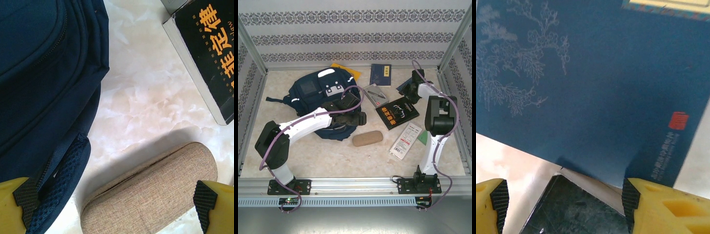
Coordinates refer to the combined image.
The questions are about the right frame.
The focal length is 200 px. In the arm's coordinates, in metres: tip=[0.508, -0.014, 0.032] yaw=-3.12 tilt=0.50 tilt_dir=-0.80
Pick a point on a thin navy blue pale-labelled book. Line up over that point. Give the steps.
Thin navy blue pale-labelled book: pixel (569, 78)
Where the gripper would land: (570, 182)
Gap right in the image ≈ 0.000 m
Gap up in the image ≈ 0.050 m
Image right, in the arm's axes = (cos(yaw), sin(yaw)) = (cos(-3.12), sin(-3.12)) = (-1.000, -0.022)
Image up, in the arm's axes = (-sin(yaw), cos(yaw)) = (0.022, -1.000)
Move = gap right × image right + gap up × image up = 0.000 × (-1.000, -0.022) + 0.050 × (0.022, -1.000) = (0.001, -0.050) m
Goal = tip + move = (0.508, -0.014) + (0.001, -0.050) = (0.509, -0.064) m
Length of the move = √(0.001² + (-0.050)²) = 0.050 m
Lined up already (within 0.02 m)? 0.050 ≥ 0.02, so no
